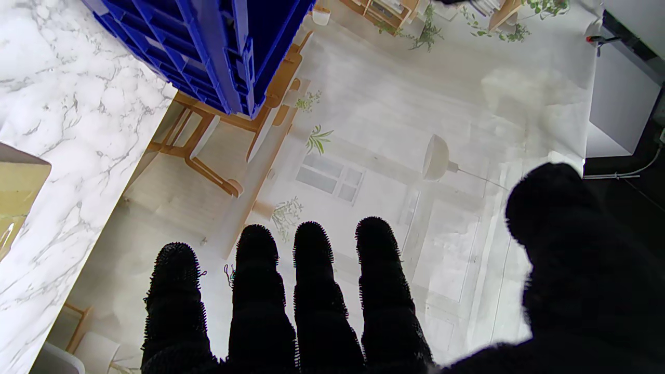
Estimate depth: point (x=106, y=199).

I'd estimate 40.9 cm.

What's the distance to point (x=411, y=138) from the camera position?

75.1 cm from the camera.

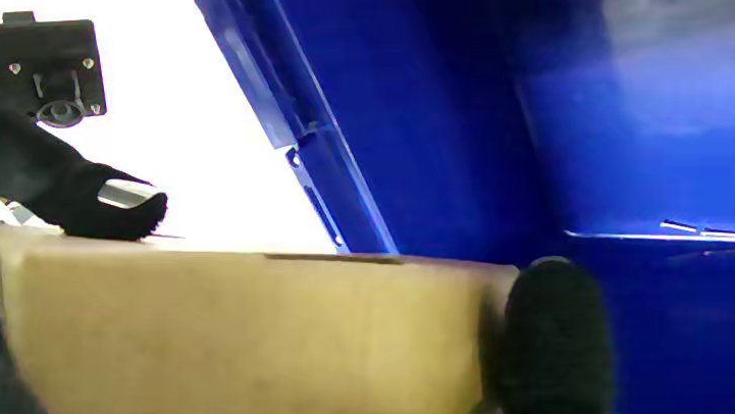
Estimate depth: point (x=298, y=368).

I'd estimate 9.5 cm.

What's the distance to point (x=228, y=58) from the camera position?

22.6 cm from the camera.

